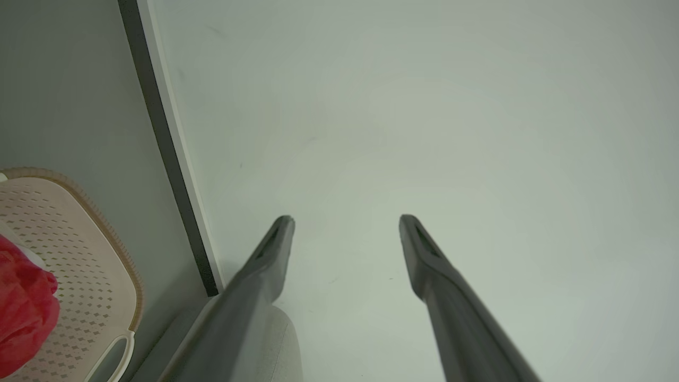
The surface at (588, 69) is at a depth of 47.0 centimetres.
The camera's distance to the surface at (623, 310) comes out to 71.8 centimetres.
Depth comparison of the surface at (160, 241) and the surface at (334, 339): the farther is the surface at (334, 339).
